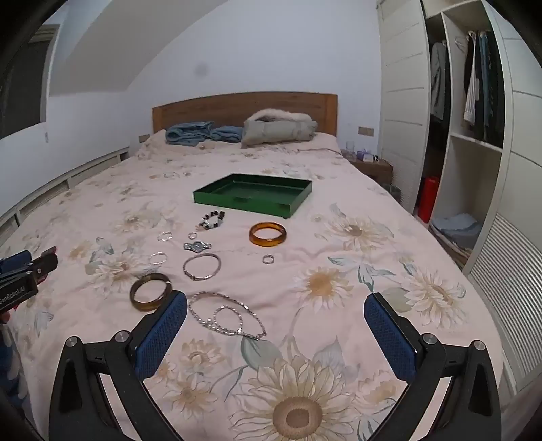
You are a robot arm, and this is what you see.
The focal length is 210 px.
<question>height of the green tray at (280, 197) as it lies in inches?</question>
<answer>1.2 inches</answer>
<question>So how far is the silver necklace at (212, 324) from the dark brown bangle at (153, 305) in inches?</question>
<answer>3.9 inches</answer>
